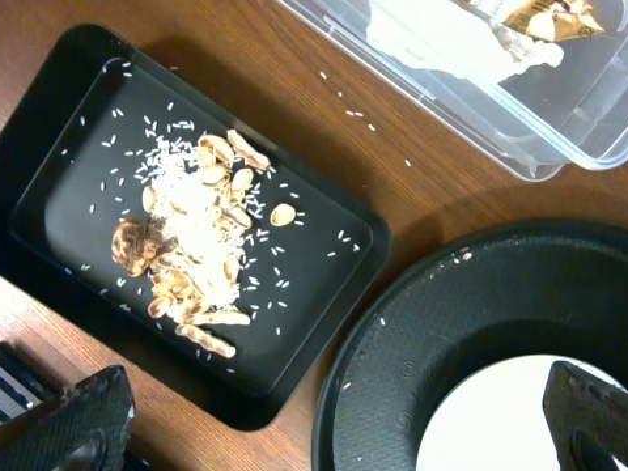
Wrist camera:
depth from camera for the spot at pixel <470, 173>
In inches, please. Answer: Roughly 12.8 inches from the viewpoint.
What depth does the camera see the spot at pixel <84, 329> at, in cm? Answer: The camera is 31.6 centimeters from the spot at pixel <84, 329>.
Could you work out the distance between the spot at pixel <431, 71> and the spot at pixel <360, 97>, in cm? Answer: Looks like 5.6 centimeters.
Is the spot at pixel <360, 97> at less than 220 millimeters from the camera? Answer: no
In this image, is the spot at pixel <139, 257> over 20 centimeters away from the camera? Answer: yes
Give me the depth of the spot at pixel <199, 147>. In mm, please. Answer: I'd estimate 335 millimeters.
